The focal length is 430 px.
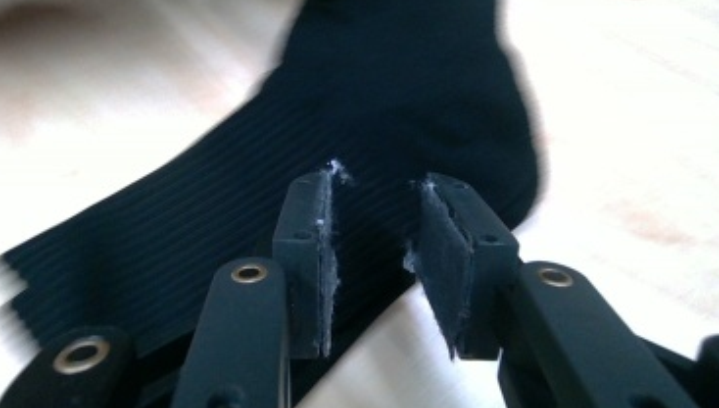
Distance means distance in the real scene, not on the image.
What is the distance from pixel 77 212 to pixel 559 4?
20.6cm

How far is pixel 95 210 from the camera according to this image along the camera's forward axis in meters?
0.13

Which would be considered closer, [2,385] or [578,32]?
[2,385]

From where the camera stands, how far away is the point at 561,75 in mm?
166

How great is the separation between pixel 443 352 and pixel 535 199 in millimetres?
57

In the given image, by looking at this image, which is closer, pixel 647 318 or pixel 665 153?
pixel 647 318

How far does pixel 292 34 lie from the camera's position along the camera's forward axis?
17.3cm

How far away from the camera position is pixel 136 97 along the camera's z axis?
157 mm

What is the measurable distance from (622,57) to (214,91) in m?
0.16

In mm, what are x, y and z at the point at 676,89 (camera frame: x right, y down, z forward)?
(120, -43, 164)

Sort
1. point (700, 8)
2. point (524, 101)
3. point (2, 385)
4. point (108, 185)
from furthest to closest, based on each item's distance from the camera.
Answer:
1. point (700, 8)
2. point (524, 101)
3. point (108, 185)
4. point (2, 385)

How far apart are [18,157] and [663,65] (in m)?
0.24

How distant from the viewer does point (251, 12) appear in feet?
0.59

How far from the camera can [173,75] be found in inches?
6.38

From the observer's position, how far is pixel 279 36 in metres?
0.17

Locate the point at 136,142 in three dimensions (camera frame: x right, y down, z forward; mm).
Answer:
(-79, -22, 147)

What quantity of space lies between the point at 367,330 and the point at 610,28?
162 mm

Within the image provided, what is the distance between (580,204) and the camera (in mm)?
140

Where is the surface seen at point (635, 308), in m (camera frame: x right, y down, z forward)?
(0.078, 0.030, 0.124)

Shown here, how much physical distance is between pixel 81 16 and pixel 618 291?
0.750ft

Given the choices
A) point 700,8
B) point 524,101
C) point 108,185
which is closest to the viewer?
point 108,185

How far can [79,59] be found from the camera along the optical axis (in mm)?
165

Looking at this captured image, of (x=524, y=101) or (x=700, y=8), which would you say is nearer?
(x=524, y=101)
